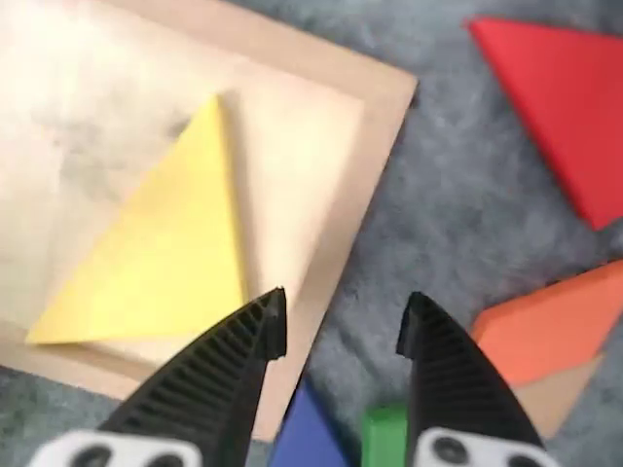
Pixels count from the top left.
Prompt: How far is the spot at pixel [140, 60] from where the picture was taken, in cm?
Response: about 12.7 centimeters

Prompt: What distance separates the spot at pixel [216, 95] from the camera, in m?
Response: about 0.127 meters

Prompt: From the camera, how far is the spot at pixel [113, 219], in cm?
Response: about 14.1 centimeters

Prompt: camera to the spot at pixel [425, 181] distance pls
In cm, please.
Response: about 13.5 centimeters

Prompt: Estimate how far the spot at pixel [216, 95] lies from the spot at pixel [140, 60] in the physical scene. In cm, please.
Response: about 2.4 centimeters

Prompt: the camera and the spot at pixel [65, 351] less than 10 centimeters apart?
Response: no

